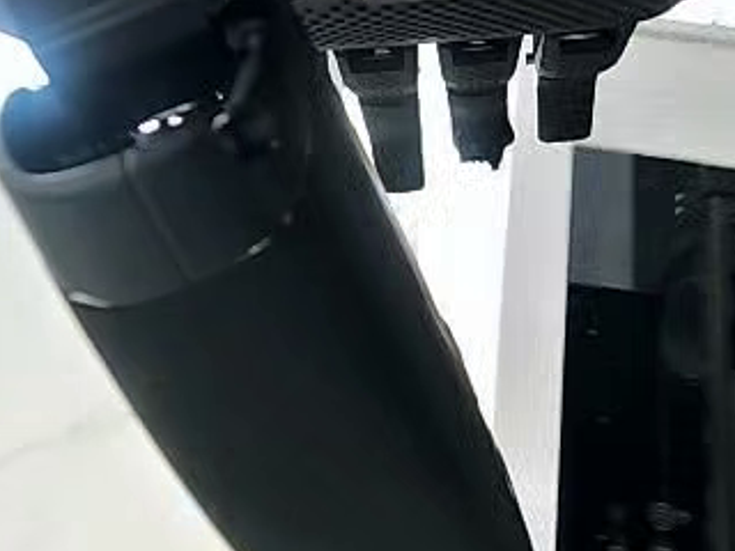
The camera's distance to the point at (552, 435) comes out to 0.389 metres.
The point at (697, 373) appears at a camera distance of 0.421 metres.
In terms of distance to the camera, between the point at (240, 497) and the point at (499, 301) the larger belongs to the point at (499, 301).
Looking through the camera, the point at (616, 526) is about 0.397 metres away.
